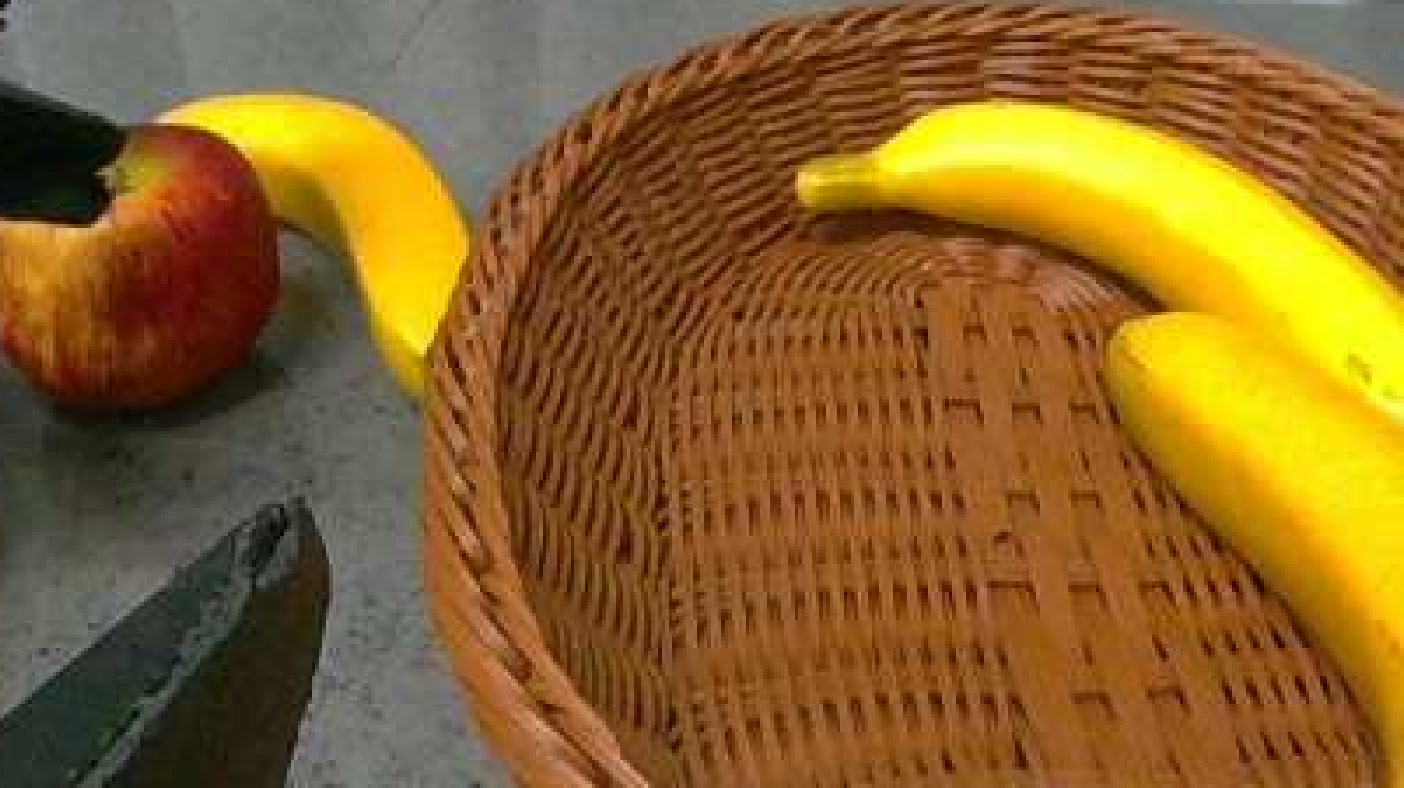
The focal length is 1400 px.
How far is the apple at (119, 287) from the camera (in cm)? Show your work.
Physical span ≈ 7.3 cm
Edges: (12, 359), (263, 193)
Apparent span = √((263 − 12)² + (359 − 193)²) = 301 px
Depth = focal length × physical span ÷ apparent span = 1400 × 7.3 ÷ 301 = 34.0 cm
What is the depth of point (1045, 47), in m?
0.422
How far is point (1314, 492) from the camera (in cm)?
27.2
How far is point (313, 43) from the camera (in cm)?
57.6
